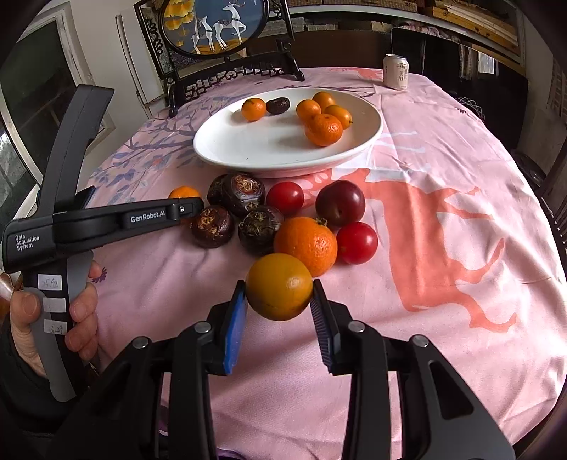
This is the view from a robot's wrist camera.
Is it the case that the white oval plate seen at (266, 151) is closer to the camera than the plum seen at (340, 202)?
Answer: no
Checking: how far is the big orange seen at (306, 243) from my camera right now?
Answer: ~131 millimetres
What's the camera's distance to the drink can seen at (396, 72)?
Answer: ~355 millimetres
Of the yellow-orange fruit seen at (279, 279) and point (183, 191), which is a longer way from the camera?
Answer: point (183, 191)
Please determine whether point (140, 296) is closer to the camera than point (127, 224).
Answer: no
In three-dimensional space, how far apart are the big orange seen at (306, 243) and the yellow-orange fruit seen at (279, 279)?
Answer: ~35 millimetres
